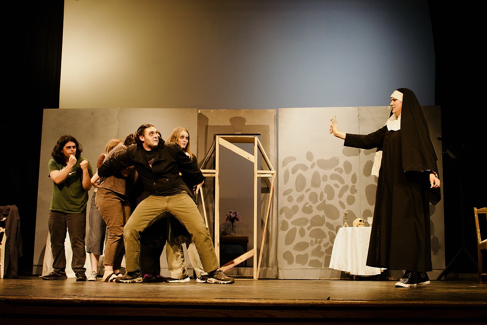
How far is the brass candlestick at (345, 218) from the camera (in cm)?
523.4
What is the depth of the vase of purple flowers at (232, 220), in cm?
569.5
